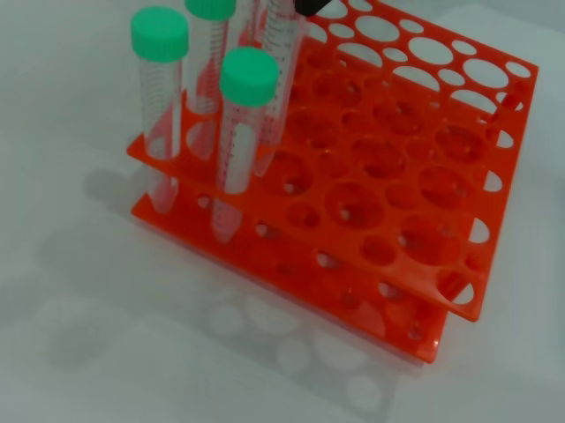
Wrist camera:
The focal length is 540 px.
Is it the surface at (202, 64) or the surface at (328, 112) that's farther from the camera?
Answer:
The surface at (328, 112).
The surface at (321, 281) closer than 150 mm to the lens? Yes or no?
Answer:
No.
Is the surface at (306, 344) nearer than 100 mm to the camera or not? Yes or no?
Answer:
No.
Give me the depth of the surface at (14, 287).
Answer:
247 mm.
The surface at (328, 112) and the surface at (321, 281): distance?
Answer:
88 mm.
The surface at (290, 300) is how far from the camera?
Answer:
269 mm.
